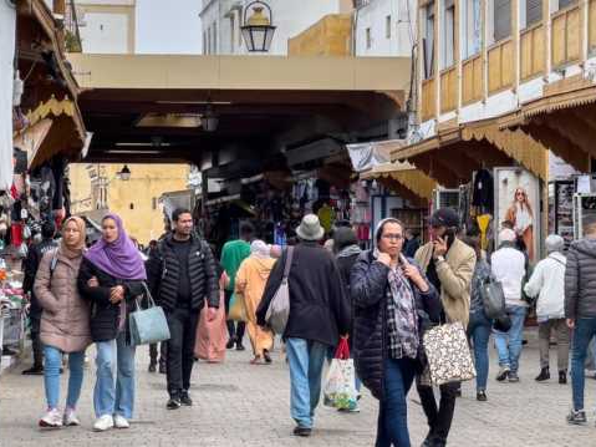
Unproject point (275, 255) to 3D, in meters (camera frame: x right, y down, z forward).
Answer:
(-0.29, 0.42, 20.16)

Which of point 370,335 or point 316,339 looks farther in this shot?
point 316,339

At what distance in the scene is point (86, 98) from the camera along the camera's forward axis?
35.1 m

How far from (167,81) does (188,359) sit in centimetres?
1866

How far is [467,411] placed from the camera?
14.5m

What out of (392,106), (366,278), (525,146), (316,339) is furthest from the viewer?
(392,106)

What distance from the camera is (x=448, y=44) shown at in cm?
3170

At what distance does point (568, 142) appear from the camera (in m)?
22.5

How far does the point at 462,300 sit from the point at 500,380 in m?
5.77

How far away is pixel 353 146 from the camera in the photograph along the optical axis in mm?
30553

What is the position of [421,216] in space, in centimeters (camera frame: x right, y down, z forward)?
(246, -15, 3128)

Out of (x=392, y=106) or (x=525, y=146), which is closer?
(x=525, y=146)

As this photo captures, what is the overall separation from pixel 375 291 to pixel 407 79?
75.7ft

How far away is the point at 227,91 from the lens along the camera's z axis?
109 ft

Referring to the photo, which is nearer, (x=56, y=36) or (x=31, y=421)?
(x=31, y=421)

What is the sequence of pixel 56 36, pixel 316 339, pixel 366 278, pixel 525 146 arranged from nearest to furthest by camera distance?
pixel 366 278, pixel 316 339, pixel 56 36, pixel 525 146

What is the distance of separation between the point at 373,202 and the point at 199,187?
33.4 metres

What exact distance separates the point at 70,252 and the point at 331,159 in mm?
21864

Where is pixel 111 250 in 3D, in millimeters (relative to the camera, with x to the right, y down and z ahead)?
(-1495, 219, 12532)

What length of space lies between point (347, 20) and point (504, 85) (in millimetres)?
12663

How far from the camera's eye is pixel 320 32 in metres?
40.1

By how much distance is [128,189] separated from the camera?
262 feet

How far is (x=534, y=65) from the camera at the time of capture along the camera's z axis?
2566cm
